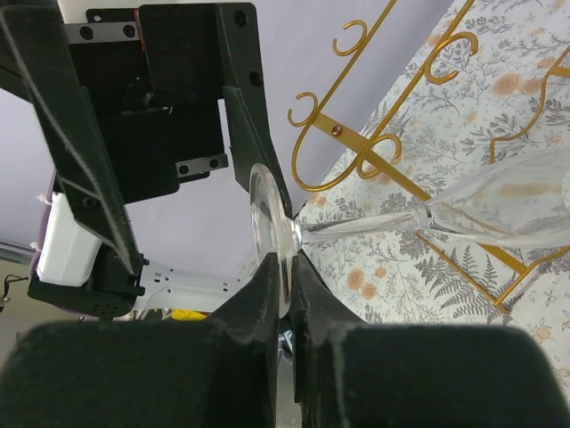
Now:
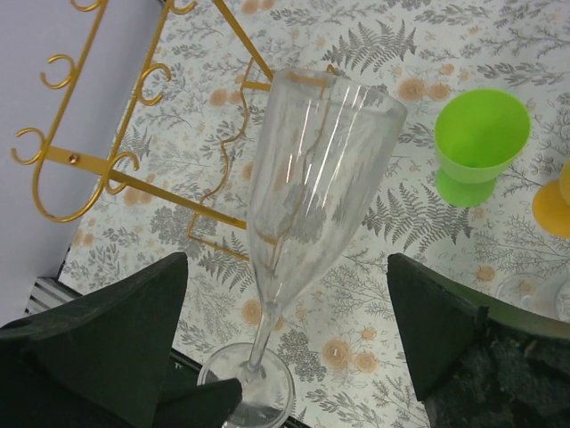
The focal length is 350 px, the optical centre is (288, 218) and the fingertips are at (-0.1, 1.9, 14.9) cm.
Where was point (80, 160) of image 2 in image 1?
[341, 133]
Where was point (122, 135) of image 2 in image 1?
[393, 113]
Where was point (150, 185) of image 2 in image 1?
[392, 168]
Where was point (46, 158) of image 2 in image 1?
[313, 124]
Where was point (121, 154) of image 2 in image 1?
[385, 136]
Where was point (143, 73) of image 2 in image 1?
[440, 44]
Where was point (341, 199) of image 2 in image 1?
out of view
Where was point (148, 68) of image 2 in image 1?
[448, 38]
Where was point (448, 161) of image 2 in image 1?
out of view
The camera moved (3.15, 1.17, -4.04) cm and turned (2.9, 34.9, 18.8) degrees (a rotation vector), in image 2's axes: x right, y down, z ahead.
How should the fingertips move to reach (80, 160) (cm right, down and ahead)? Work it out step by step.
Match in image 1: (341, 133)
Lens distortion: small
Corrected for the turn = (341, 133) rotated by (-2.9, -34.9, -18.8) degrees = (87, 167)
Disparity in x = 87 - 80 = 7 px, too small to triangulate
Depth ≈ 28.7 cm
Right of the camera ≈ -17.2 cm
Down from the camera ≈ -4.7 cm
Offset = (right, down, depth) - fingertips = (-17.2, -4.7, 28.7) - (-0.1, 1.9, 14.9) = (-17.1, -6.6, 13.8) cm
Between the fingers? no
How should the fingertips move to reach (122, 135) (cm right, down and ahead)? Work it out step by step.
Match in image 1: (393, 113)
Lens distortion: small, but there's too little parallax to triangulate reliably
Depth ≈ 28.0 cm
Right of the camera = (x - centre x) × depth / focal length = (122 - 288) × 28.0 / 350 = -13.3 cm
Down from the camera = (y - centre y) × depth / focal length = (135 - 218) × 28.0 / 350 = -6.6 cm
Offset = (right, down, depth) - fingertips = (-13.3, -6.6, 28.0) - (-0.1, 1.9, 14.9) = (-13.2, -8.5, 13.1) cm
Between the fingers? no
